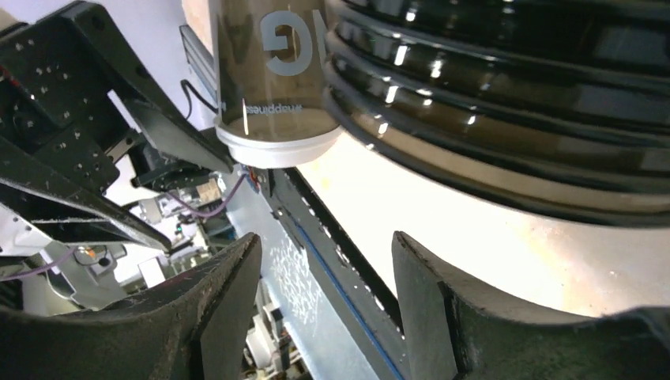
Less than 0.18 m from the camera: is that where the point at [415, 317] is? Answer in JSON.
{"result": true}
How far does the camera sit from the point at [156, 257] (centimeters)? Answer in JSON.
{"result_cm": 341.0}
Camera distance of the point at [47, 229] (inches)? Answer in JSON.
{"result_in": 8.1}
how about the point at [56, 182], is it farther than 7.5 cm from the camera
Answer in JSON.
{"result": true}
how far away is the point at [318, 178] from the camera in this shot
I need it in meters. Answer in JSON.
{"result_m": 0.336}
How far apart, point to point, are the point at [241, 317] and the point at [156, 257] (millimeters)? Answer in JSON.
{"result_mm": 3789}
